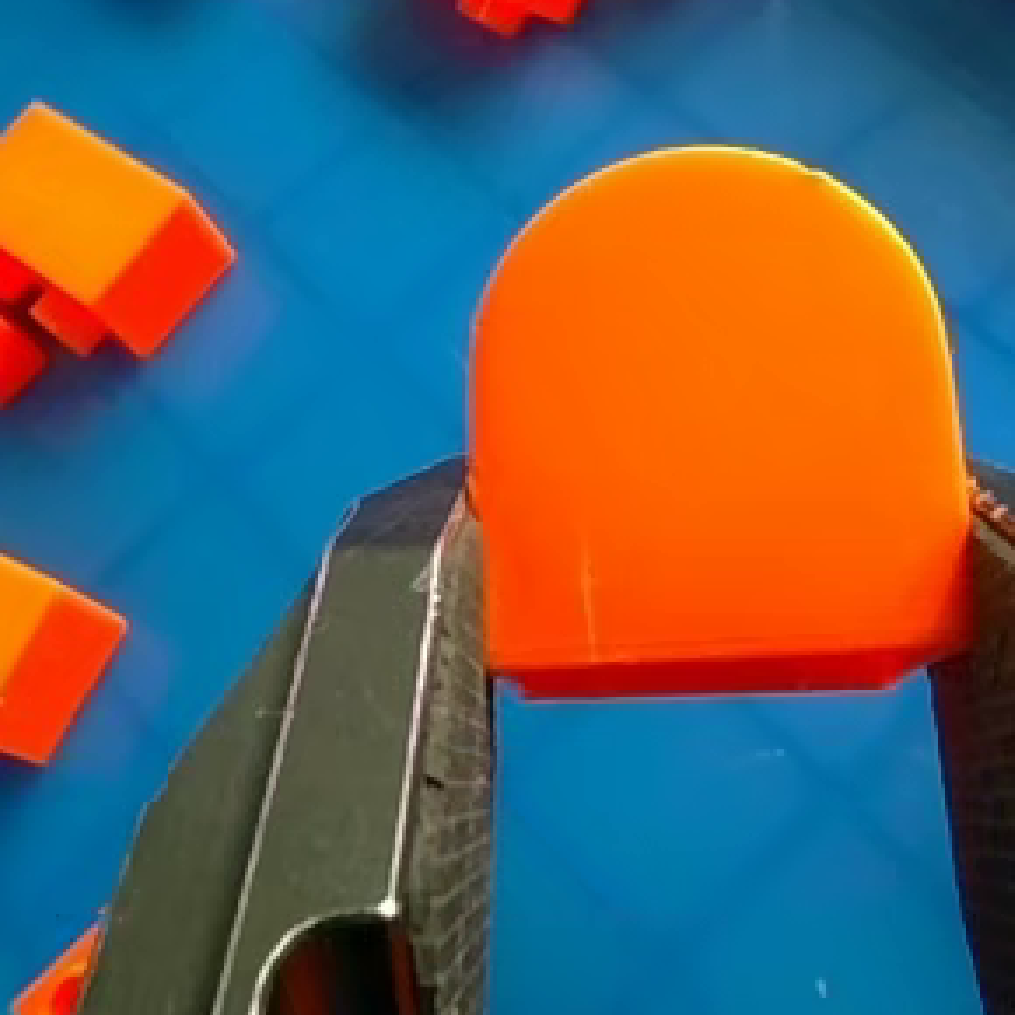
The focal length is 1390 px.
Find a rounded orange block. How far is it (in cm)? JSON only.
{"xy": [715, 404], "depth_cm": 8.9}
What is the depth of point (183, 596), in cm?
16.1
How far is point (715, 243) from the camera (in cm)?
9.1
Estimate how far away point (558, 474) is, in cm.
9.0
